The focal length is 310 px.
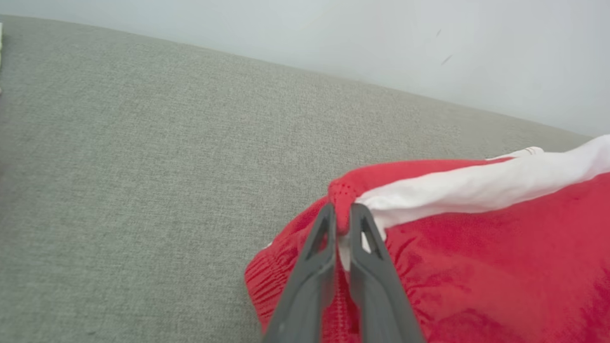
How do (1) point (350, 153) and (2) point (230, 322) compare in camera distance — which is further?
(1) point (350, 153)

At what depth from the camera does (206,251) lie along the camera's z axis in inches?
6.46

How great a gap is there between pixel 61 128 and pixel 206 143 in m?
0.086

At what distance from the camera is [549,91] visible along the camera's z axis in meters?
0.482

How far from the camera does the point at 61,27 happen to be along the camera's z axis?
0.999ft

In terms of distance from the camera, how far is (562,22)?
40.3cm

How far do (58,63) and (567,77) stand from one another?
65.5 cm

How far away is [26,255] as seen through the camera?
15.0 cm

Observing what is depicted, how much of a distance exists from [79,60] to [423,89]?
42.7cm

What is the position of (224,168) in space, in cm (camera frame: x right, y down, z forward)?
(-5.0, -0.2, 20.3)

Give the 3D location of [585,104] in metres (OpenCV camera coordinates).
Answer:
(0.496, -0.120, 0.496)

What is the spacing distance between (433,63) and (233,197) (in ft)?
1.291

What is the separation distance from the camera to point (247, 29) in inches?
16.35

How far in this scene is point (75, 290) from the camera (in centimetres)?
14.3

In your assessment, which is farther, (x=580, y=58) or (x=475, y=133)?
(x=580, y=58)

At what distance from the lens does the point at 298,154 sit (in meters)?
0.224

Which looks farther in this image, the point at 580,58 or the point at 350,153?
the point at 580,58
